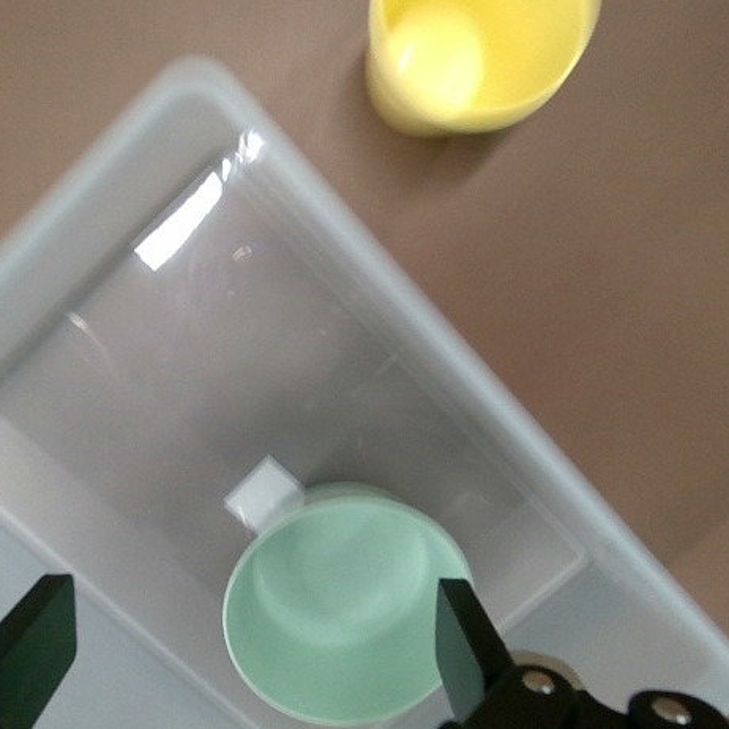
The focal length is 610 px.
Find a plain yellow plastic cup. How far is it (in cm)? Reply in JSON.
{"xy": [472, 49], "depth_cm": 28.0}
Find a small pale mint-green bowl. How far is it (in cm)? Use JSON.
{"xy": [328, 609], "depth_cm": 34.3}
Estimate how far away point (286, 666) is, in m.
0.325
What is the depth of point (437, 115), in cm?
22.3
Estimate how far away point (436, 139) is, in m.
0.293
